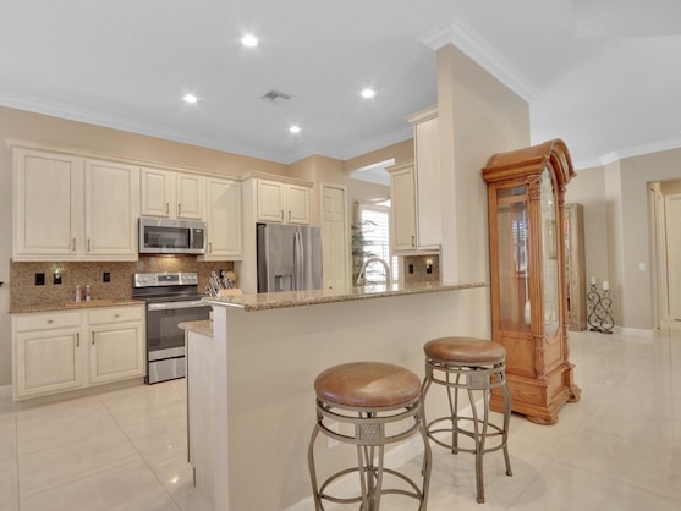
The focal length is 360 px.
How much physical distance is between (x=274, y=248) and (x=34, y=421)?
2.83 metres

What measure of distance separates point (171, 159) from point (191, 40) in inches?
81.8

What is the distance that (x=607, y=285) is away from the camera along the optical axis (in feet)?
19.4

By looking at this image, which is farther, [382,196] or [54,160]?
[382,196]

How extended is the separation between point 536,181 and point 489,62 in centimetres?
119

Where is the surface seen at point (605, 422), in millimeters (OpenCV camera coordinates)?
(1948, 1228, 2705)

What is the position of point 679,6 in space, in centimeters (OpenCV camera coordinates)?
(266, -195, 290)

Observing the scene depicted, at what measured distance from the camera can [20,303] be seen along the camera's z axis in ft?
11.6

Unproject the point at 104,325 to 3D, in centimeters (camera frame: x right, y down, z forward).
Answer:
(-235, 70, 357)

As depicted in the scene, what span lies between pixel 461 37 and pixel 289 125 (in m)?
2.32

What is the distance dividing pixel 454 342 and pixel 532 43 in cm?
258

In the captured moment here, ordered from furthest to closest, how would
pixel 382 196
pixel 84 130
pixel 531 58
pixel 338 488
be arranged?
pixel 382 196
pixel 84 130
pixel 531 58
pixel 338 488

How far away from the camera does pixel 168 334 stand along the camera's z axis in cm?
392

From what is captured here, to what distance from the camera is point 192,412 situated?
197cm

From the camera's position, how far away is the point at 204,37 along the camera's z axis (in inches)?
109

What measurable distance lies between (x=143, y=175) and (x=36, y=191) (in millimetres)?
983

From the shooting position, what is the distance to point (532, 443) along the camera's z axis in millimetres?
2421

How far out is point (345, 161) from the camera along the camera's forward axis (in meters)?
5.67

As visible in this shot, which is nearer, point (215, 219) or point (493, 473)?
point (493, 473)

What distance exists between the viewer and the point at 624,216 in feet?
19.3

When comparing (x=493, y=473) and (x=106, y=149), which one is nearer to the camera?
(x=493, y=473)

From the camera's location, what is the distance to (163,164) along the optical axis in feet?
13.7

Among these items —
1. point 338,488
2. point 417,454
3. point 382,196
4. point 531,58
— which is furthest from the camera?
point 382,196
